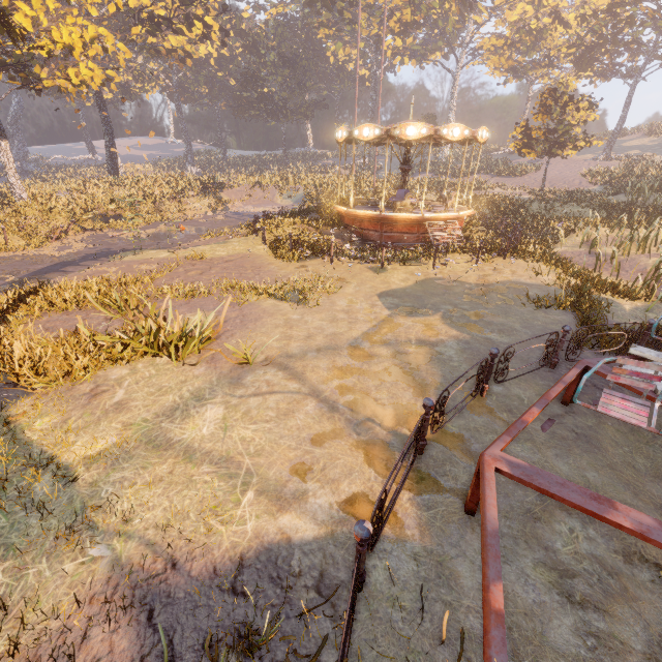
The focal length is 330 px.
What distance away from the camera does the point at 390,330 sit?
8.20 metres

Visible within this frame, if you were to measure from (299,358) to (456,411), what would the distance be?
3.19 meters

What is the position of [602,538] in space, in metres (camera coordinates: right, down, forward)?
(3.15, 2.40, 3.84)

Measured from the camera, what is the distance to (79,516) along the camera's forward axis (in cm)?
367

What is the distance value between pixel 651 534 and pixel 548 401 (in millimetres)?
1789

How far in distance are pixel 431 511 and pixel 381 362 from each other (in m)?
3.31

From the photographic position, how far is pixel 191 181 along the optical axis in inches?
1314

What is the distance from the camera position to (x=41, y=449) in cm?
445

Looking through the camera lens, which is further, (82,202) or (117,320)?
(82,202)

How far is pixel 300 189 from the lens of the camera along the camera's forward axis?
32.6 m

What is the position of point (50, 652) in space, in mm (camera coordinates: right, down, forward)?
(-2272, 2598, 2678)

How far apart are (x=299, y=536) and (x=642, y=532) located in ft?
10.6

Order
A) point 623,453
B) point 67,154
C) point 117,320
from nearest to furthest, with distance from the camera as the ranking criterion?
point 623,453
point 117,320
point 67,154

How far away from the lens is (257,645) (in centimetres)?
268

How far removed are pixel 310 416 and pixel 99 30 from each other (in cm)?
2534

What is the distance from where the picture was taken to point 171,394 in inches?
224

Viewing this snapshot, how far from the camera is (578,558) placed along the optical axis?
3.55 m

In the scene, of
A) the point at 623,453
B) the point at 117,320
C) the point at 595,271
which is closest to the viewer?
the point at 623,453

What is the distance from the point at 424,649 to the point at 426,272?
11.0 m

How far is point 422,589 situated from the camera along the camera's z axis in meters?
3.10

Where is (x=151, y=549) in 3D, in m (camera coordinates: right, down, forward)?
(-1.82, 2.22, 3.35)

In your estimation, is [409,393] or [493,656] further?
[409,393]
